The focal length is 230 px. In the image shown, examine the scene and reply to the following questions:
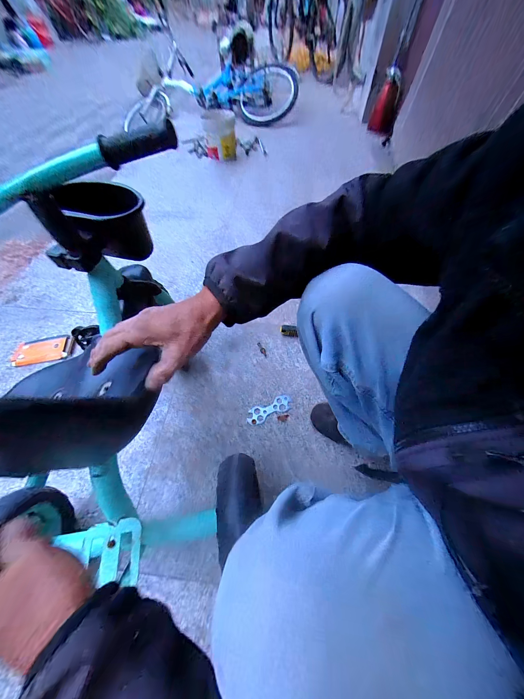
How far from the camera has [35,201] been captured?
0.288 meters

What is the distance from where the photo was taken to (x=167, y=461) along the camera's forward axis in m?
0.547

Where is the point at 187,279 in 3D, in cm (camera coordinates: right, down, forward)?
(-28.2, -26.5, 87.8)

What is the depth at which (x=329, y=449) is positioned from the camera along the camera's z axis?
55.1cm

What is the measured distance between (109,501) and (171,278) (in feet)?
2.389

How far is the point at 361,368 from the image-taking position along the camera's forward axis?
27.5cm

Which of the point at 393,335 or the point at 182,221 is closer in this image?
the point at 393,335

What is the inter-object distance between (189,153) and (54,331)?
1.353 meters

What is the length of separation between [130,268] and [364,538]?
58.2cm

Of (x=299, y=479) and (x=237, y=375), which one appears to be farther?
(x=237, y=375)

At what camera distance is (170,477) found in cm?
52.8

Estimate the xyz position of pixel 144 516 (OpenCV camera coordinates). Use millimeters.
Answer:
(-245, 348, 484)

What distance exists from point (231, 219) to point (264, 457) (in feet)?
3.368

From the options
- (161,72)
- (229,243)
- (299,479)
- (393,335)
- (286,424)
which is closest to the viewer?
(393,335)

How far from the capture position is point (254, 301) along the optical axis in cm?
29.1

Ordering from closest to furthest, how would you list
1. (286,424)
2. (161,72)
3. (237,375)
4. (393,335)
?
(393,335)
(286,424)
(237,375)
(161,72)

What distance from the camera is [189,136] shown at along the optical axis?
1.397 meters

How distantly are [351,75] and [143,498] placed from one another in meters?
2.735

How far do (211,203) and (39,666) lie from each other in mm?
1330

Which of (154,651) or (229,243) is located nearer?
(154,651)

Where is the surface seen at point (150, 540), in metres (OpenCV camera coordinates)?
(-0.184, 0.315, 0.381)

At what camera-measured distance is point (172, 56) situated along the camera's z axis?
157.9 centimetres

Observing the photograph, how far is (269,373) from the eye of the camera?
26.19 inches
